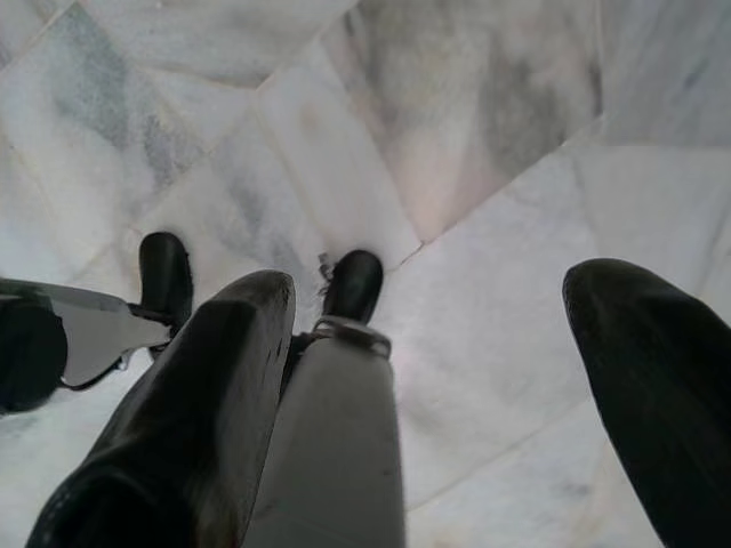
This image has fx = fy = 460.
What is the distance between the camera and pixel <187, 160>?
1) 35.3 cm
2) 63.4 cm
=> 2
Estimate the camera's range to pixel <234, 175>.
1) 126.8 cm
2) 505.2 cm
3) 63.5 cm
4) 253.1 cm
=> 3
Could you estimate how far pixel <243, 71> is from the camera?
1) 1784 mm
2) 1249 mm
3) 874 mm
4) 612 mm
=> 4
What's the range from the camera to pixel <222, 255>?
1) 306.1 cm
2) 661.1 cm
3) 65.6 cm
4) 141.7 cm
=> 3
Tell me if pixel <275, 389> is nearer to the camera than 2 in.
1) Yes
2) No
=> 2
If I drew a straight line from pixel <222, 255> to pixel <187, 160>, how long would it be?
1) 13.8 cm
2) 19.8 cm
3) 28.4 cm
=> 1
